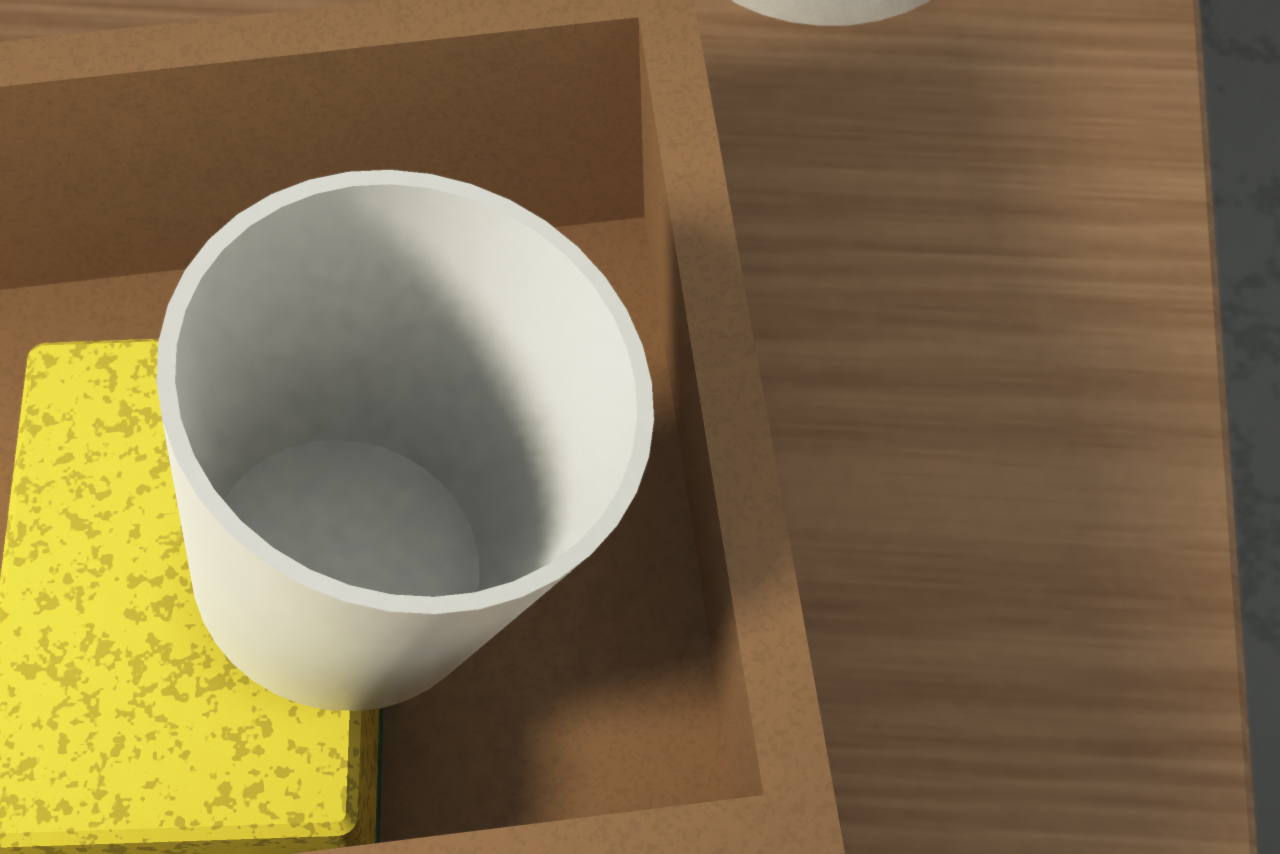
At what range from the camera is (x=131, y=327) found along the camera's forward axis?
545mm

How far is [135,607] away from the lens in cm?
46.7

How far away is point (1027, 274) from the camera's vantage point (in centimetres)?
55.1

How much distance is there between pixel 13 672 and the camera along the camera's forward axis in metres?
0.460

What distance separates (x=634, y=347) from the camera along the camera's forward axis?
415 mm

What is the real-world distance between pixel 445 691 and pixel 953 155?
183 millimetres

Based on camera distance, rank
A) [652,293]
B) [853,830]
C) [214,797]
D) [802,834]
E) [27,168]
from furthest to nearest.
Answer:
1. [652,293]
2. [27,168]
3. [853,830]
4. [214,797]
5. [802,834]

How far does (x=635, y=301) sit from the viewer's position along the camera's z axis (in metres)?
0.546

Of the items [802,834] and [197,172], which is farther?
[197,172]

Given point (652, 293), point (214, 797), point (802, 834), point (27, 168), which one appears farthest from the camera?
point (652, 293)

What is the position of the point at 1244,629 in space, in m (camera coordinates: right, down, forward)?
(0.374, 0.125, 1.460)

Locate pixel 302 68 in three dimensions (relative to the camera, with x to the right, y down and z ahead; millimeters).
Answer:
(-71, -76, 497)

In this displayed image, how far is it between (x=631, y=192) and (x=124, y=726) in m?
0.177

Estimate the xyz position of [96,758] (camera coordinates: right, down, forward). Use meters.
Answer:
(-0.104, 0.063, 0.451)

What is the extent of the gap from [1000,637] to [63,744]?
195 mm

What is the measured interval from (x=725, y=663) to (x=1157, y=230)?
0.169 metres

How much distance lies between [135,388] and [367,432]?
0.178 feet

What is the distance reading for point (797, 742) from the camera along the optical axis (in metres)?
0.412

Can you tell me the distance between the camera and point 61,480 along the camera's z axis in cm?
48.2

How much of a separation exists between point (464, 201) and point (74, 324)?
0.526 ft

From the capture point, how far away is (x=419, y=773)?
0.488m

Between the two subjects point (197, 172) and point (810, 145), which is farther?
point (810, 145)

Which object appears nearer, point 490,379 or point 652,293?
point 490,379
